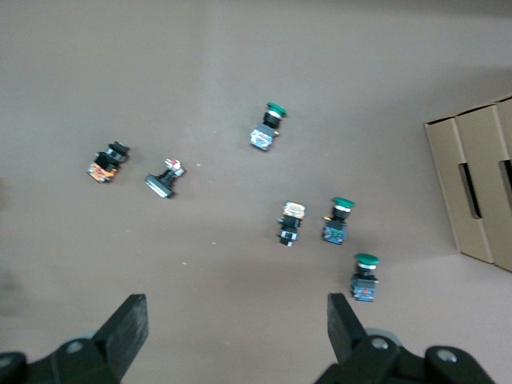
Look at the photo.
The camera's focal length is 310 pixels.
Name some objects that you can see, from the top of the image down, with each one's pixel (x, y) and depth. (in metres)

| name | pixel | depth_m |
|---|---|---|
| beige cardboard box | [483, 142] | 0.418 |
| beige cardboard box | [470, 235] | 0.504 |

